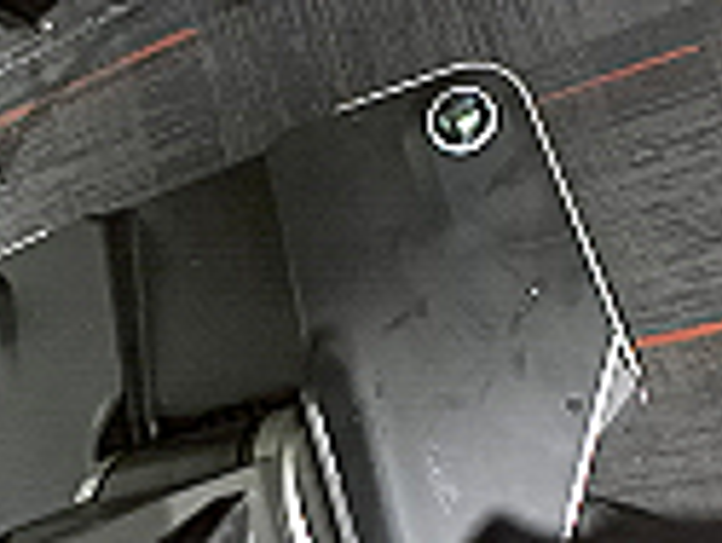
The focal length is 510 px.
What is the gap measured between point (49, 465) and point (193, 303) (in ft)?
0.680

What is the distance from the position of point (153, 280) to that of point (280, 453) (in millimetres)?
270

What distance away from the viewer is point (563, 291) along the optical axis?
0.378m

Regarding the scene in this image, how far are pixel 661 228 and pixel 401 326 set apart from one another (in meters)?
0.415

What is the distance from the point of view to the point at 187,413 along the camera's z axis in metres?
0.467

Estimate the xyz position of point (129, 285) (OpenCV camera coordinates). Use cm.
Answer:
(-23.8, 1.5, 50.9)

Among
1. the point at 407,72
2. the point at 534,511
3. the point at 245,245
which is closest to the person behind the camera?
the point at 534,511

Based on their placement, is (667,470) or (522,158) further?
(667,470)

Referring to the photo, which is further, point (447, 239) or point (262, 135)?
point (262, 135)

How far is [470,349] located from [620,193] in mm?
383

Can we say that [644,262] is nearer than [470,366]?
No

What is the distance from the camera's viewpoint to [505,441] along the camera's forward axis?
0.371 metres

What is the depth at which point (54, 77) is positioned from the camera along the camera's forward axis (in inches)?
33.27

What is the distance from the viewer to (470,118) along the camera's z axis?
397 millimetres

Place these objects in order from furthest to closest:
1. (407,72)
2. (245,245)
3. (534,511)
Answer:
(407,72), (245,245), (534,511)

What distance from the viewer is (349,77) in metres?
0.726

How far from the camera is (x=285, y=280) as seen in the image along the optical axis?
470 mm

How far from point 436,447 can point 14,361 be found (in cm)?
43.6

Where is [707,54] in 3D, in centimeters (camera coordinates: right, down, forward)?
(41.7, -26.1, 62.5)

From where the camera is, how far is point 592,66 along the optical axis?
65.5 cm

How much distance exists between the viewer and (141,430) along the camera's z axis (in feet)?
1.533

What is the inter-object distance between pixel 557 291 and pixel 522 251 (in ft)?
0.128

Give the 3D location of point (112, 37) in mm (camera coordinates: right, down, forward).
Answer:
(-413, -390, 821)
